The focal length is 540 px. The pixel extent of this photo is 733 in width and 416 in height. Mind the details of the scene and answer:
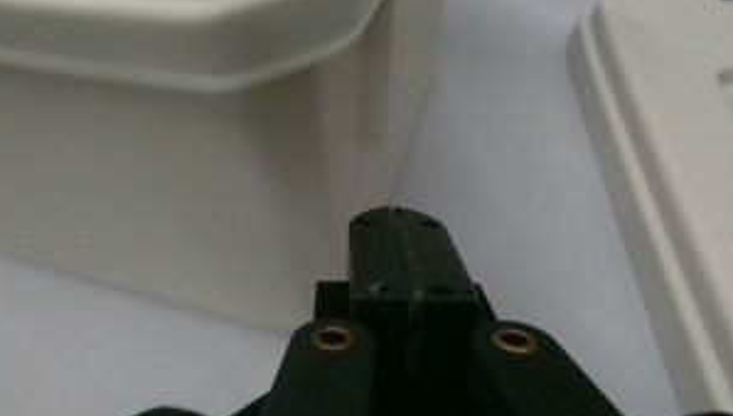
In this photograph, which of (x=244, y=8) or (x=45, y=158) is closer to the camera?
(x=244, y=8)

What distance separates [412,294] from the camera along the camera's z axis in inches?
3.20

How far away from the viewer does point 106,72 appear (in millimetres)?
99

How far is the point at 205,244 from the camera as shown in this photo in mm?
150

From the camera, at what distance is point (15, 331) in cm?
17.9

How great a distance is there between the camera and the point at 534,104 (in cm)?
23.4

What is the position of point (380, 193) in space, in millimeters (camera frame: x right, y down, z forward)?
(4, -5, 188)

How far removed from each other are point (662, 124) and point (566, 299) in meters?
0.072

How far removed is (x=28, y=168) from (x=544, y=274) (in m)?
0.166

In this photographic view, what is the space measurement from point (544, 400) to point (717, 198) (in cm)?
14.5

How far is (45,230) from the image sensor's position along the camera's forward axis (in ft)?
0.559

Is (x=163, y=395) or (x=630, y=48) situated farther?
(x=630, y=48)

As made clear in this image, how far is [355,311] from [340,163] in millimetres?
49

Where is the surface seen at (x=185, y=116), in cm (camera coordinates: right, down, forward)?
(-3.7, -1.9, 10.8)

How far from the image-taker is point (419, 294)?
0.267 ft

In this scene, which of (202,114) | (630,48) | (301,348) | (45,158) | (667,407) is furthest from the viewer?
(630,48)

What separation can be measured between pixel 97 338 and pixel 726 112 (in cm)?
23.5

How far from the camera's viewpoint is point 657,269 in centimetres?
17.4

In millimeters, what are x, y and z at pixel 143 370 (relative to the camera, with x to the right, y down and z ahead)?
(-73, 53, 171)

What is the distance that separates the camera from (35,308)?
18.3 cm

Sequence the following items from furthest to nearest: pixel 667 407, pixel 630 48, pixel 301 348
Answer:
pixel 630 48, pixel 667 407, pixel 301 348

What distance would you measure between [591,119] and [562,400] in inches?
7.21
